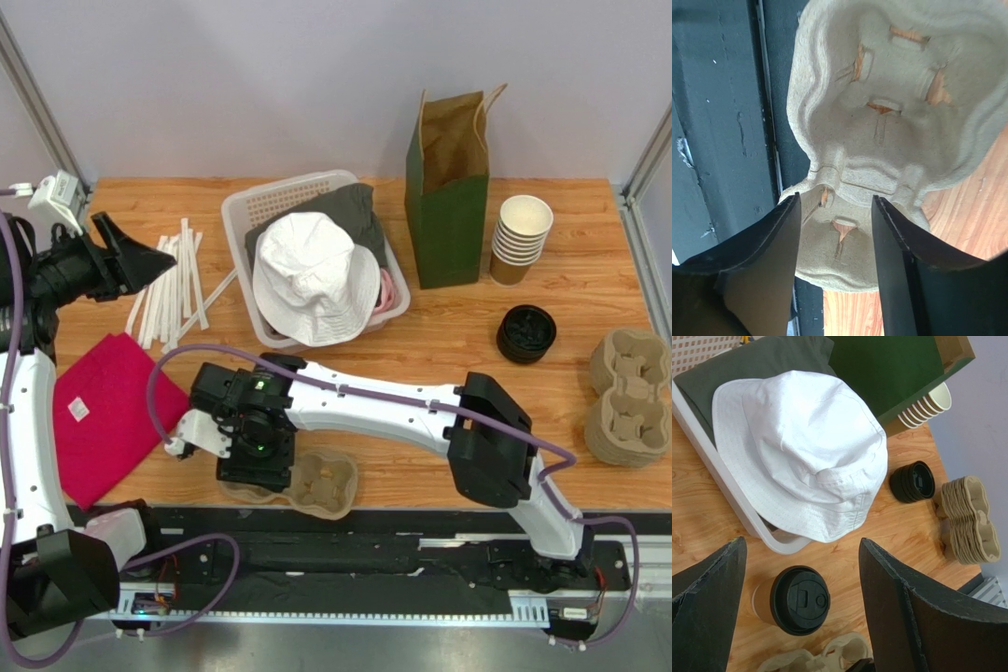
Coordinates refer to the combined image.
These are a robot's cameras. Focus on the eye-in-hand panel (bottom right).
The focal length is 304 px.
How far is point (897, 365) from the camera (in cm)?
47.6
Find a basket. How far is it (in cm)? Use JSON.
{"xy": [710, 455], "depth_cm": 36.4}
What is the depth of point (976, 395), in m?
0.855
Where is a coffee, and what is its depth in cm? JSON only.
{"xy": [798, 601], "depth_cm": 38.2}
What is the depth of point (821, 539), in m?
0.417
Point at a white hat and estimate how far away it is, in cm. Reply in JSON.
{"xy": [802, 448], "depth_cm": 34.6}
